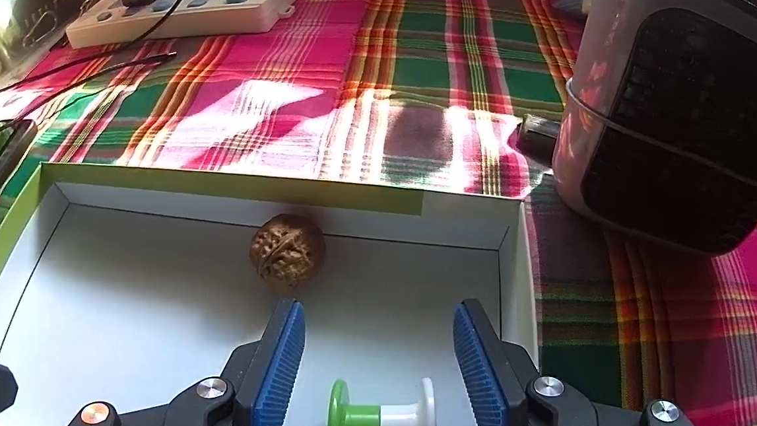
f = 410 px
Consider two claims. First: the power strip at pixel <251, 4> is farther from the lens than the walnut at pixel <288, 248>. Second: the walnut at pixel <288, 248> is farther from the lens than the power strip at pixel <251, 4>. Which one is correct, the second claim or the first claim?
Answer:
The first claim
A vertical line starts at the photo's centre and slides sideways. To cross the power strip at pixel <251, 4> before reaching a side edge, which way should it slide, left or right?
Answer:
Left
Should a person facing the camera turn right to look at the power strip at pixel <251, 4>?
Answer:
Yes
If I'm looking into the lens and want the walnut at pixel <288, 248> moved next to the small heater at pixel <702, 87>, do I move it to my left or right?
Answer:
Left
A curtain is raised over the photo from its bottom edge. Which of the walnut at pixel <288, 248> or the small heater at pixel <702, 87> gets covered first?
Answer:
The walnut
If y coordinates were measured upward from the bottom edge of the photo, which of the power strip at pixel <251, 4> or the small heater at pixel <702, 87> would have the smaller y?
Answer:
The small heater
